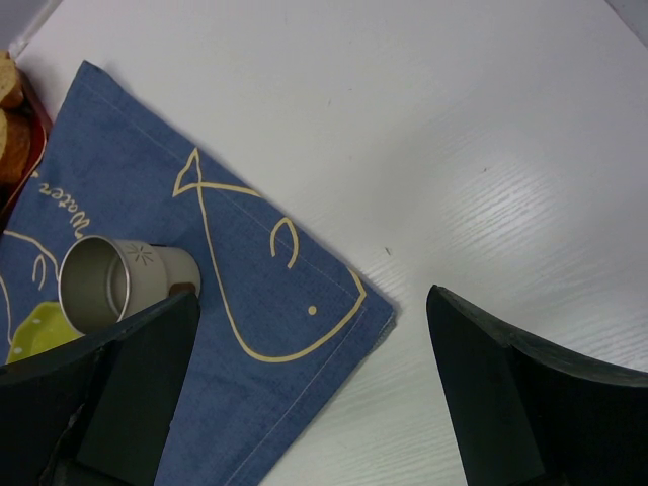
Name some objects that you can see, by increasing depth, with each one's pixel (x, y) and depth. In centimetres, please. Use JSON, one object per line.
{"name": "blue cloth placemat", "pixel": [284, 324], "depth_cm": 31.0}
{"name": "metal cup", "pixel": [103, 281], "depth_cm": 33.1}
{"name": "yellow-green plastic object", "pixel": [47, 328], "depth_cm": 42.0}
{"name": "red tray", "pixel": [41, 125], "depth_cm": 45.7}
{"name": "bread slice", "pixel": [14, 129], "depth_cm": 45.7}

